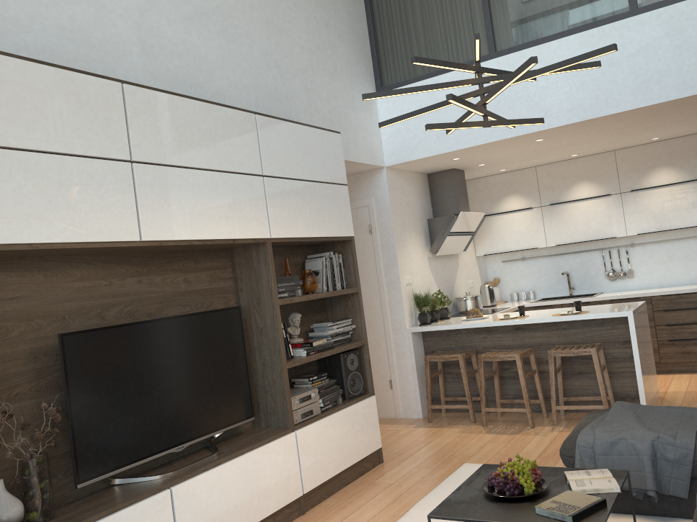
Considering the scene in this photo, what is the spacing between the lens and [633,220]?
6894 mm

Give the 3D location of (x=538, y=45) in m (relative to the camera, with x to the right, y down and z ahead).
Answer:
(1.58, -1.80, 5.32)

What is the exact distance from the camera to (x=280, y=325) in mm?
3923

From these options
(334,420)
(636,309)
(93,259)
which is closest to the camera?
(93,259)

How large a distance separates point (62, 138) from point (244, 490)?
6.63 ft

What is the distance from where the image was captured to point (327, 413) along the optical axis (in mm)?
4223

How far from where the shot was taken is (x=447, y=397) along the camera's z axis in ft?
20.0

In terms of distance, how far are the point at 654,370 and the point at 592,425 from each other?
2.58m

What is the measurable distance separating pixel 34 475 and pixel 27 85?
1.64 metres

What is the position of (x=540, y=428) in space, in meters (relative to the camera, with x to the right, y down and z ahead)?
(1.53, 1.34, 5.12)

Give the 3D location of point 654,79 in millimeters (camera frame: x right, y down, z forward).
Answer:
(2317, -1377, 4857)

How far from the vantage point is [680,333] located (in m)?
6.47

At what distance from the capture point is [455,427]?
5509 millimetres

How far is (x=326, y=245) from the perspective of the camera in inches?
193

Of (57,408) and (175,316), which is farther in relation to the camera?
(175,316)

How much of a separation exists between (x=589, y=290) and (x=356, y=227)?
3.05 metres

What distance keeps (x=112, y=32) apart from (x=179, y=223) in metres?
1.18

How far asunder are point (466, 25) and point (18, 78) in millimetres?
4089

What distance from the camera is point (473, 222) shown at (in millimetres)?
6988

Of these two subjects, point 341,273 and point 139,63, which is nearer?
point 139,63

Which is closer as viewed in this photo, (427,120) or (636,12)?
(636,12)

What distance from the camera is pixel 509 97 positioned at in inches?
214

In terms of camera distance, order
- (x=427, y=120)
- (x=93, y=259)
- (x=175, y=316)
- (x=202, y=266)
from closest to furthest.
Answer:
(x=93, y=259)
(x=175, y=316)
(x=202, y=266)
(x=427, y=120)
